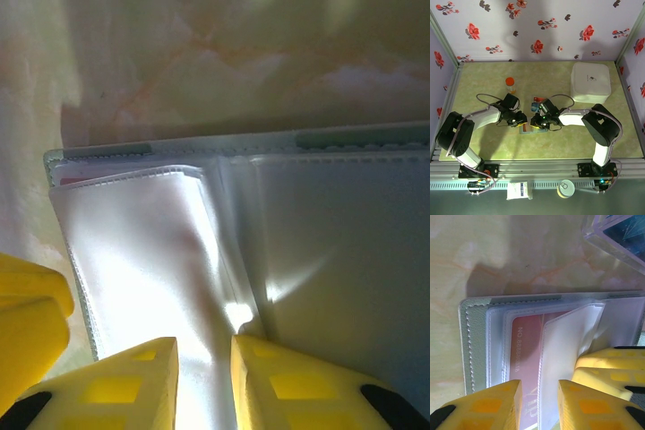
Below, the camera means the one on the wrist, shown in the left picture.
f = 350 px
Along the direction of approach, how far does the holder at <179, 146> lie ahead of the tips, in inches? 0.8
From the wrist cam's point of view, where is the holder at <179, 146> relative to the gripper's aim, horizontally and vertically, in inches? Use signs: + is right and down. (-0.3, -2.0)
